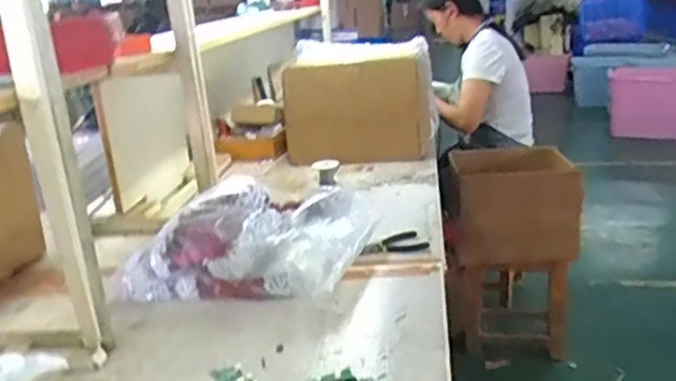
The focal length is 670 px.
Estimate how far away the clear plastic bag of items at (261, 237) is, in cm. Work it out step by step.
Edge pixels: (132, 254), (362, 250)
Real size ~ 37.8 cm
Apparent size = sqrt((362 - 132)**2 + (254 - 250)**2) = 230 px
Distance = focal length * real size / apparent size = 670 * 37.8 / 230 = 110.1 cm
